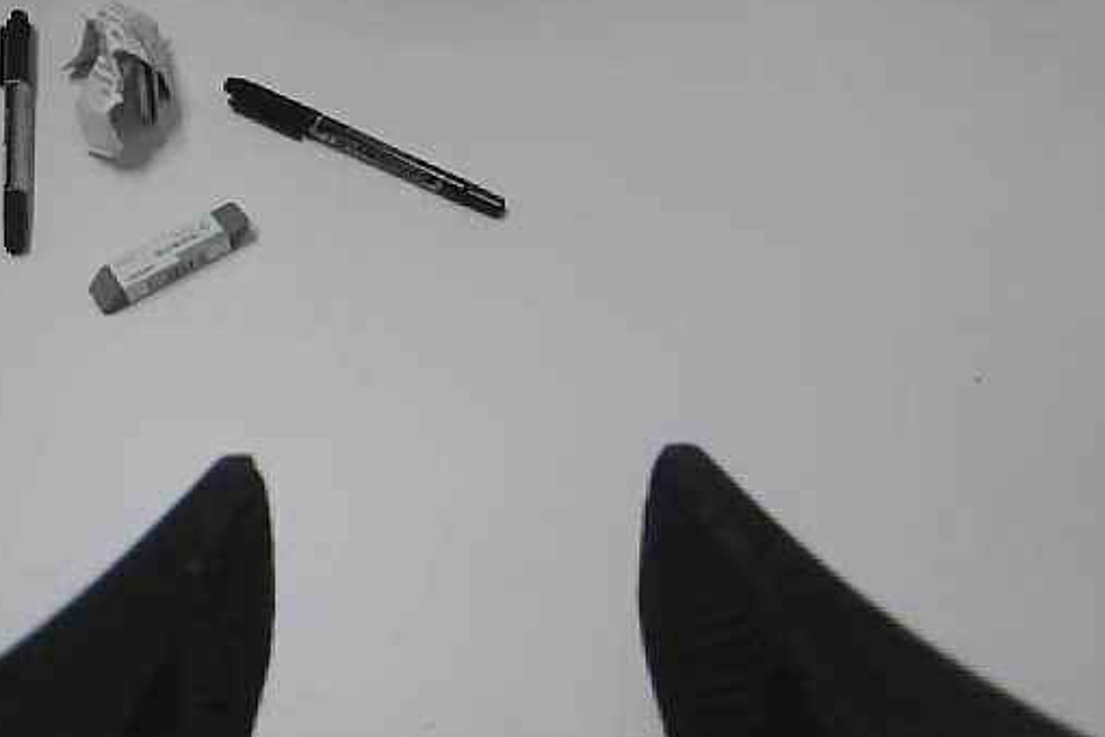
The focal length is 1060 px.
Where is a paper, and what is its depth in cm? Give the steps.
Location: (126, 53)
Edge pixels: (104, 6), (132, 124)
Size in pixels = sqrt((132 - 104)^2 + (124 - 6)^2) = 121 px
Actual size: about 5.3 cm
Distance = focal length * actual size / size in pixels = 1060 * 5.3 / 121 = 46.4 cm
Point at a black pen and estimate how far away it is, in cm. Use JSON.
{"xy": [289, 118], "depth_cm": 45.4}
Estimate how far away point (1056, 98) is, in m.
0.46
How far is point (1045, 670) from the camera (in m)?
0.33
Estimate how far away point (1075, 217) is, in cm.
42.8
